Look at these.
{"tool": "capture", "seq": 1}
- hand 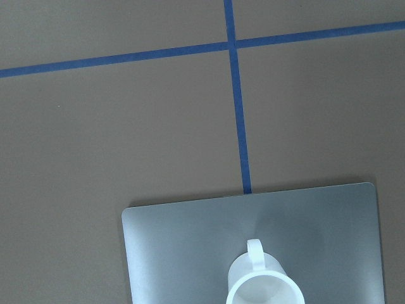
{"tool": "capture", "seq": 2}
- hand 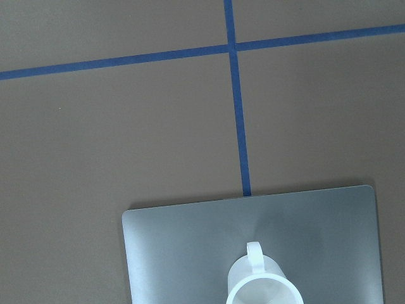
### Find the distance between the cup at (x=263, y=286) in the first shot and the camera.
33.8 centimetres

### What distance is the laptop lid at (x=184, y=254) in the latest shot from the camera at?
36.6 centimetres

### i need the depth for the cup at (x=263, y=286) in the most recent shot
34.0 centimetres

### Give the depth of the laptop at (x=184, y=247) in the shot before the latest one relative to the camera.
36.4 centimetres

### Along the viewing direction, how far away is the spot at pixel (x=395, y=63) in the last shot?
35.0 centimetres

